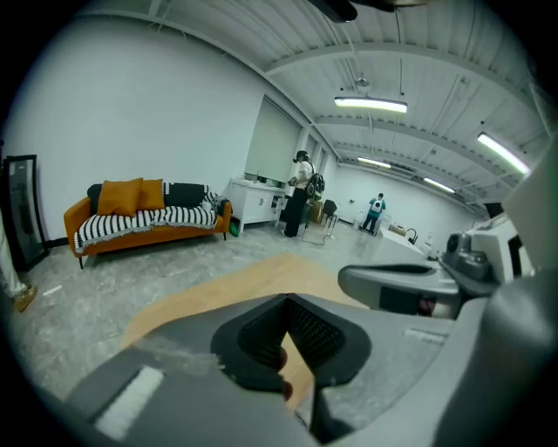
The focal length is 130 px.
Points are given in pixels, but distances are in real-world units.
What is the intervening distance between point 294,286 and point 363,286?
0.53 metres

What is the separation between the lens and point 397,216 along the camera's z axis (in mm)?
4096

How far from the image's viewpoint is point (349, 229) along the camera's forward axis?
14.719 feet

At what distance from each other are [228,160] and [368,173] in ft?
16.22

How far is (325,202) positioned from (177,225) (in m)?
3.47

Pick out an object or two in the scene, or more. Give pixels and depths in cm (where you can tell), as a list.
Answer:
- orange sofa (148, 215)
- tabletop (217, 292): 43.4 cm

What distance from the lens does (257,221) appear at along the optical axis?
224.0 centimetres

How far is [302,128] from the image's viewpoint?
2988 mm

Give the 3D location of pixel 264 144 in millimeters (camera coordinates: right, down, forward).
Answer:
(-382, -1676, 2385)

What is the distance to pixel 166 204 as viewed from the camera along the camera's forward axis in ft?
4.21

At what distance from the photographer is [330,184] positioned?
5.07m

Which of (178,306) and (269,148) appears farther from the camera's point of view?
(269,148)

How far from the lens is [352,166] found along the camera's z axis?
4486mm

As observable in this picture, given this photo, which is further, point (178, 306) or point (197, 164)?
point (197, 164)

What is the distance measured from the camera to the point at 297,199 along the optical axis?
2211mm

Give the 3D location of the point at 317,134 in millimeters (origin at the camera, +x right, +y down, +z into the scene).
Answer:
(1019, -2771, 3399)

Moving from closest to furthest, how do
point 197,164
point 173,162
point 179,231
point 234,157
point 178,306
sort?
point 178,306
point 179,231
point 173,162
point 197,164
point 234,157

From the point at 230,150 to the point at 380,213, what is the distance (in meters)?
4.91
